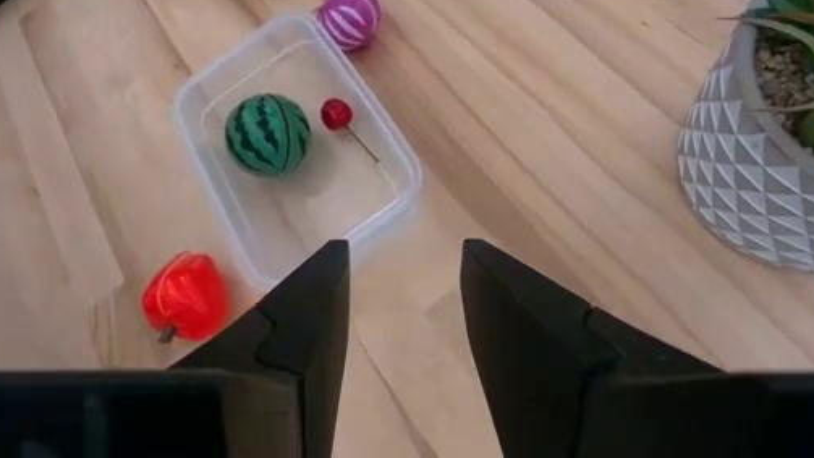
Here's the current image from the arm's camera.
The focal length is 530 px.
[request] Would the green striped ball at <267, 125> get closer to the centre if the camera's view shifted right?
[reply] no
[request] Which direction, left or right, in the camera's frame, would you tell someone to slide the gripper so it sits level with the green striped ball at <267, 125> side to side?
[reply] left
